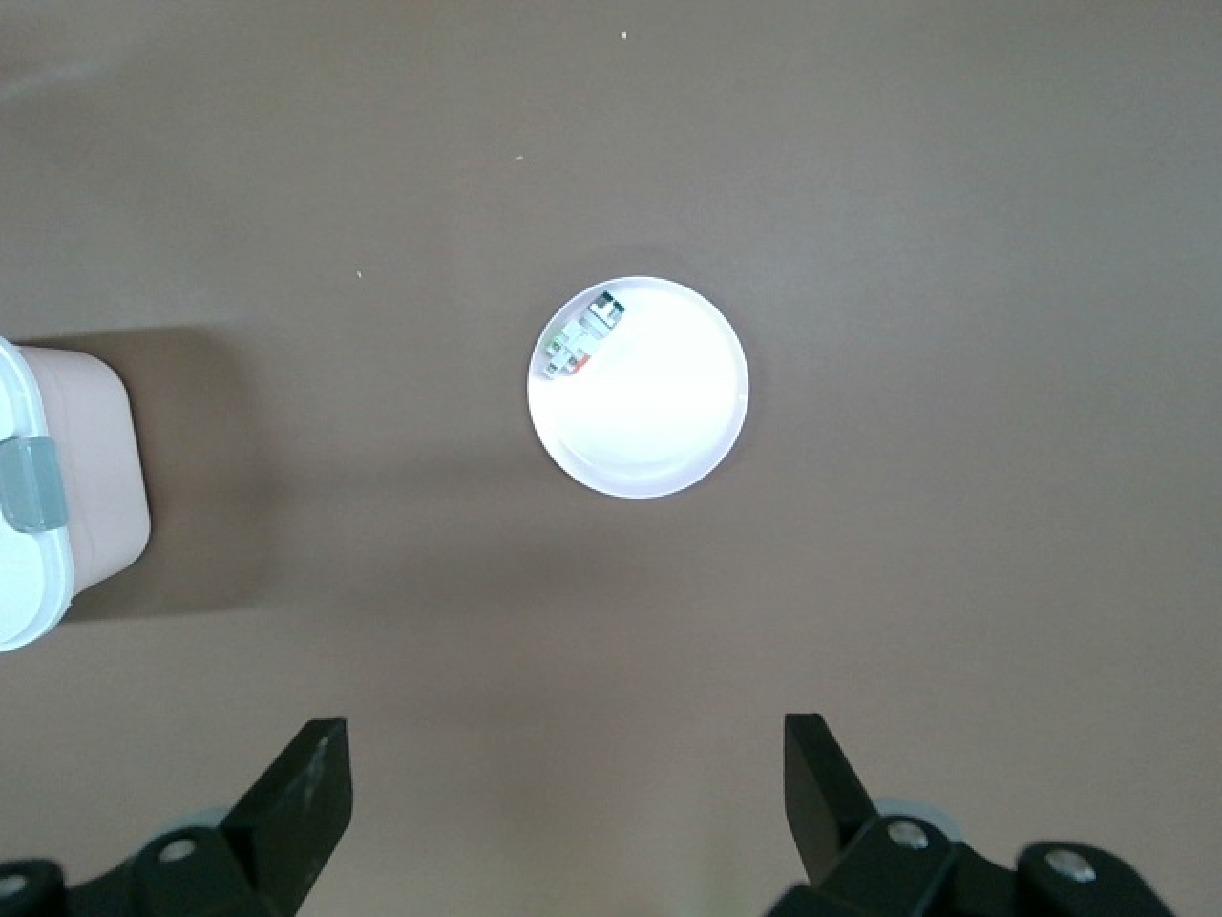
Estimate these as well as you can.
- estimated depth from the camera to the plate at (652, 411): 63 cm.
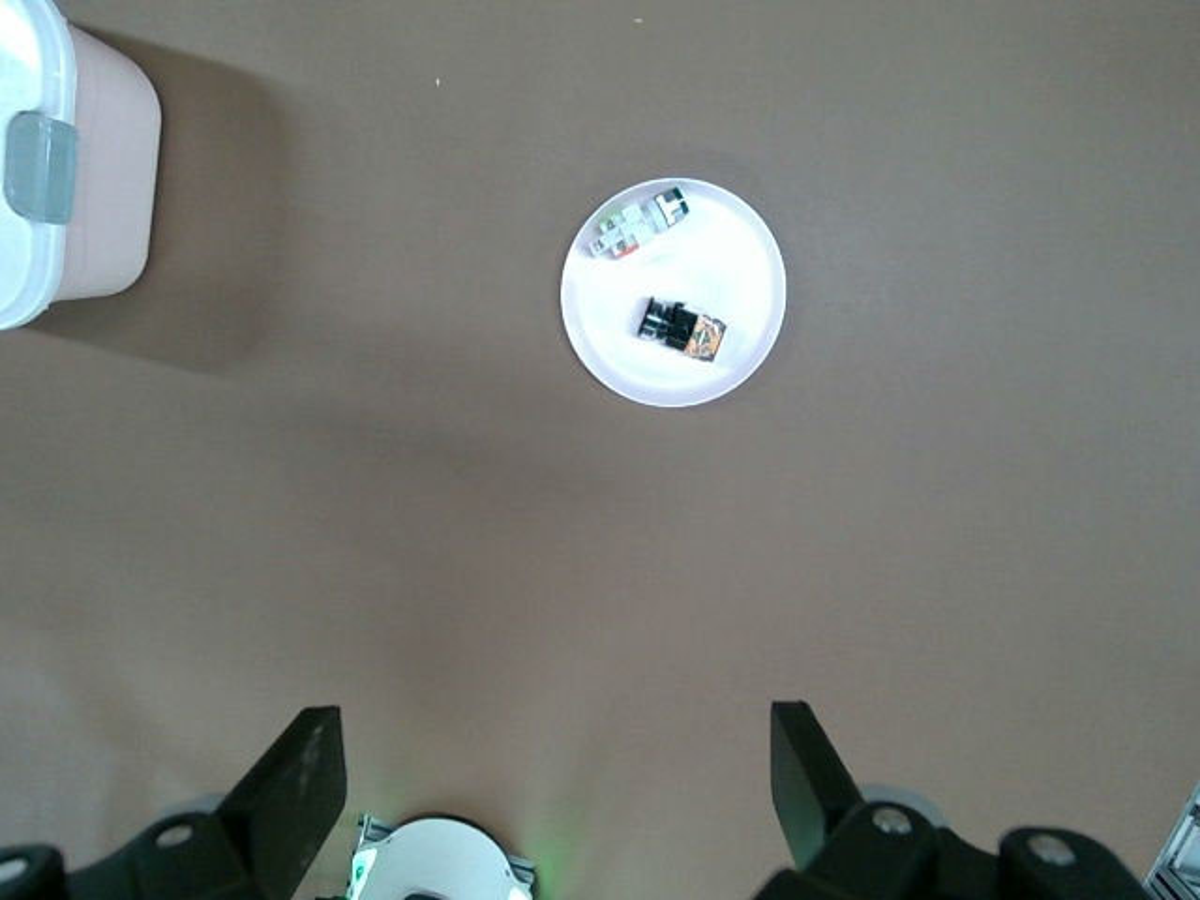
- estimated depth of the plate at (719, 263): 60 cm.
